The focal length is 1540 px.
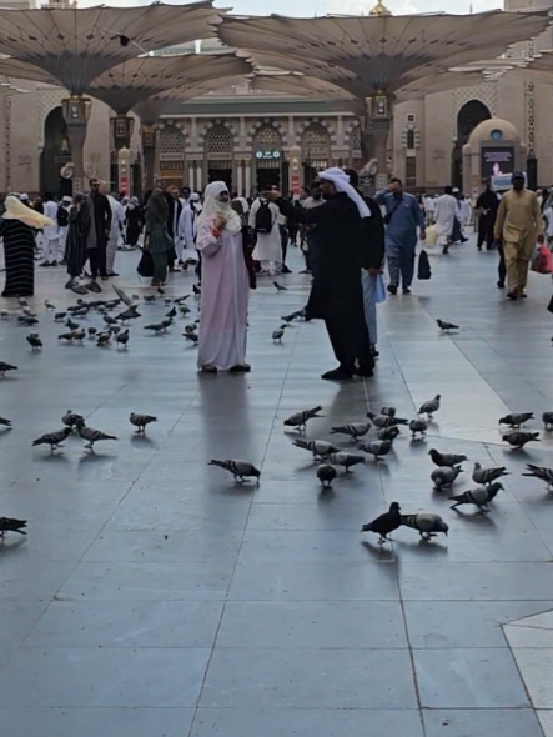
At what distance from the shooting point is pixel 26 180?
6843 cm

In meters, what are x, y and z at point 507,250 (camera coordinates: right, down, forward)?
(2.60, -1.33, 17.37)

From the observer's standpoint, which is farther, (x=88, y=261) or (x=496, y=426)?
(x=88, y=261)

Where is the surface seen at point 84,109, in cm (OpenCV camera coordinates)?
(-523, -705, 4139)

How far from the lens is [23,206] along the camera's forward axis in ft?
55.3

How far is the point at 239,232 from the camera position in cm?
1054

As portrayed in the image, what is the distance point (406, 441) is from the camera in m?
7.75

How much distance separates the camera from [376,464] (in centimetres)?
709

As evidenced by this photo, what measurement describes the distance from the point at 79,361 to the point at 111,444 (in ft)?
13.2

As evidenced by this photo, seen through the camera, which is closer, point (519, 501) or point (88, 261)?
point (519, 501)

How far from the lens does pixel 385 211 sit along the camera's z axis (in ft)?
56.2

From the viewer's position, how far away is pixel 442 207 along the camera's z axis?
33008 mm

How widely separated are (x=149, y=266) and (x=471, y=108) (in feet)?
165

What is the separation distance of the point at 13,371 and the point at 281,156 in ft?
197

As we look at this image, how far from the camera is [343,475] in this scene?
6732 mm

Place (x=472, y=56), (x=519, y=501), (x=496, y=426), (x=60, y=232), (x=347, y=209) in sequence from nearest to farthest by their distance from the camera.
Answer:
(x=519, y=501), (x=496, y=426), (x=347, y=209), (x=60, y=232), (x=472, y=56)

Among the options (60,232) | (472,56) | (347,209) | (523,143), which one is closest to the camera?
(347,209)

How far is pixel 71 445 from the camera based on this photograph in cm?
775

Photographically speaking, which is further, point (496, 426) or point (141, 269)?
point (141, 269)

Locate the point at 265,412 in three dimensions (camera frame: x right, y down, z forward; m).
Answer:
(-0.06, 0.25, 8.74)

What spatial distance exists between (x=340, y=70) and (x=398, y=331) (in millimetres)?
33637

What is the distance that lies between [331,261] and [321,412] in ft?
6.46

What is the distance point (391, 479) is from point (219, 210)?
4.20 metres
